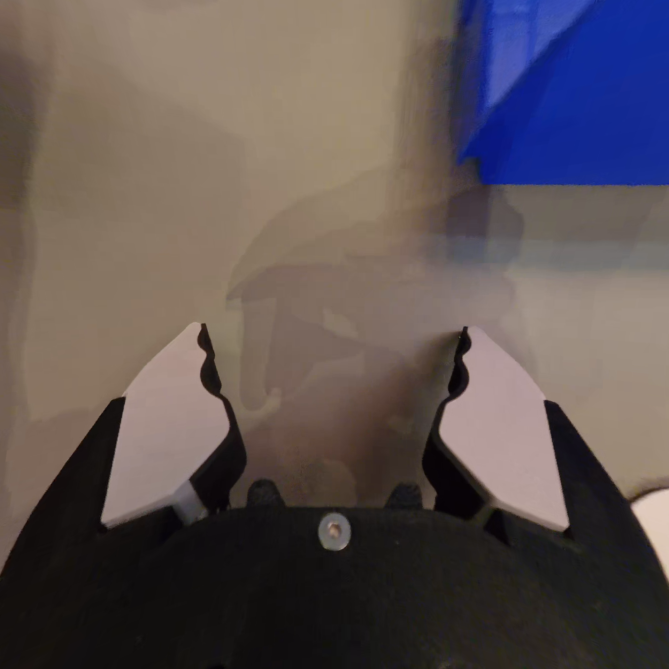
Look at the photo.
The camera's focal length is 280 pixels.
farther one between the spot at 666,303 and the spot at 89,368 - the spot at 89,368
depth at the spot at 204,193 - 16.1 cm
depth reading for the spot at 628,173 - 12.1 cm
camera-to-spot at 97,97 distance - 17.0 cm
